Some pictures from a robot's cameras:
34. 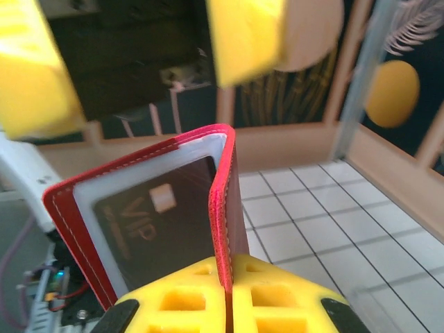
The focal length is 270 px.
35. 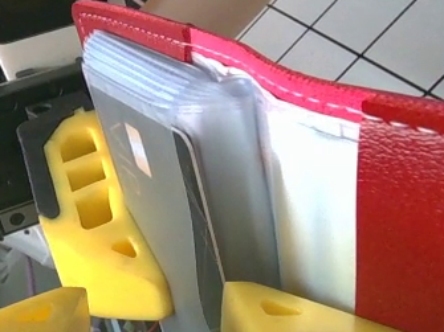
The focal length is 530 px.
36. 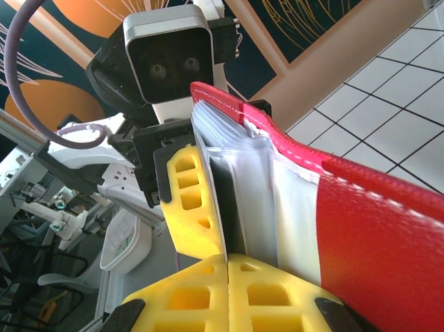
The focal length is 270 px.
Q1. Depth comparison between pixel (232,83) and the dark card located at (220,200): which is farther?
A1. pixel (232,83)

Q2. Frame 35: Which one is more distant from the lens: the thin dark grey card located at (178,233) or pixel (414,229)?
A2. thin dark grey card located at (178,233)

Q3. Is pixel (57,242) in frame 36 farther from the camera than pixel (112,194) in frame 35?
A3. Yes

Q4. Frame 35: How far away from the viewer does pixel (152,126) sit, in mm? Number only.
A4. 96

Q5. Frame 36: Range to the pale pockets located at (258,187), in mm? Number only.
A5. 76

